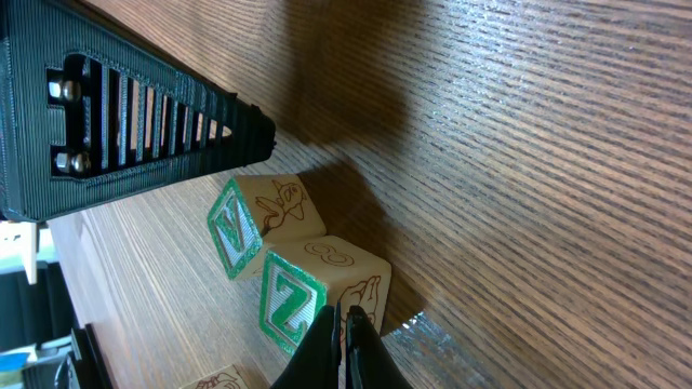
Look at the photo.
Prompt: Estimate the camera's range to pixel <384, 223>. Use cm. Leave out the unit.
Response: 11.8

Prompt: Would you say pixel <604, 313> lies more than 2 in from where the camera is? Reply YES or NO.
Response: YES

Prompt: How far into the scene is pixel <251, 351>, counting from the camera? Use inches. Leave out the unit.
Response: 7.1

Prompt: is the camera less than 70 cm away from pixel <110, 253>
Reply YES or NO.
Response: YES

